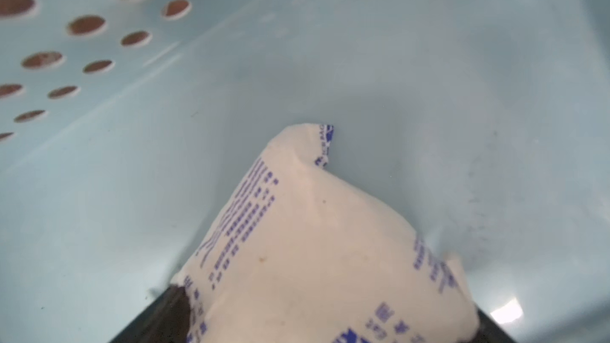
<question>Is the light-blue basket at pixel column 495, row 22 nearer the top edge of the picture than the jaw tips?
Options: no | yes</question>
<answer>yes</answer>
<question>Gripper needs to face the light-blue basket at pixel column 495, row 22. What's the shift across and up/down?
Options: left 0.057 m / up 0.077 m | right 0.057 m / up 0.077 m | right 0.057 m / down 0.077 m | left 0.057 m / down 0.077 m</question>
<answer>right 0.057 m / up 0.077 m</answer>
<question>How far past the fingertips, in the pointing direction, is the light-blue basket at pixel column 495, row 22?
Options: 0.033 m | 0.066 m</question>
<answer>0.033 m</answer>
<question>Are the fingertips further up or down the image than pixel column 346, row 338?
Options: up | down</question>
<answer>up</answer>
